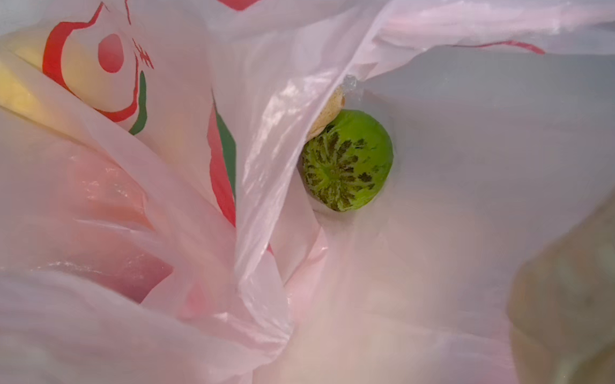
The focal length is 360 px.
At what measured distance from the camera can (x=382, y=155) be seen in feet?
0.84

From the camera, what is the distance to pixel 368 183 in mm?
264

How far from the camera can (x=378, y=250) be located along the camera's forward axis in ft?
0.94

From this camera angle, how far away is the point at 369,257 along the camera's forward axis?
11.33 inches

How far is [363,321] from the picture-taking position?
0.902 ft
